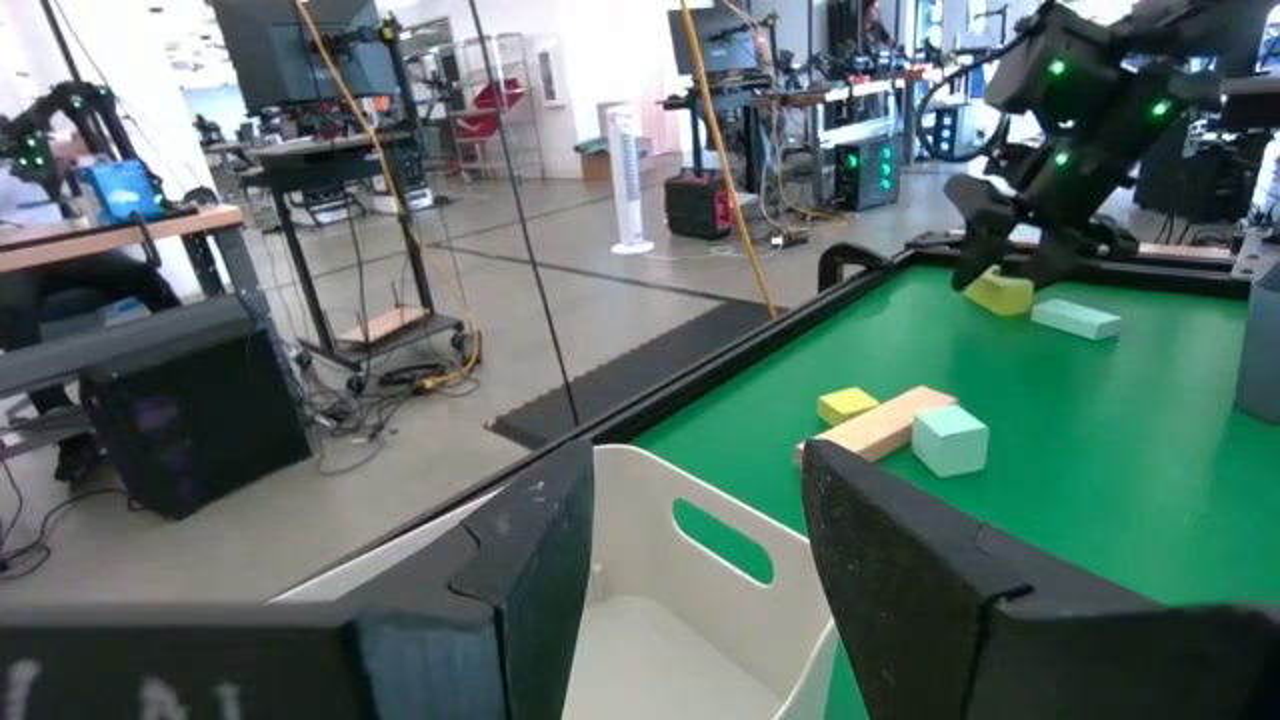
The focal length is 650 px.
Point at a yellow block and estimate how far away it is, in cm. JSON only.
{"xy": [847, 403], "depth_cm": 44.5}
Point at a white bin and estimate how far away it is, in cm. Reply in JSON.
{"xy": [705, 643], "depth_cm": 28.3}
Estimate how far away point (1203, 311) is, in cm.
54.9
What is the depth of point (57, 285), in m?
2.24
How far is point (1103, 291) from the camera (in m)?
0.61
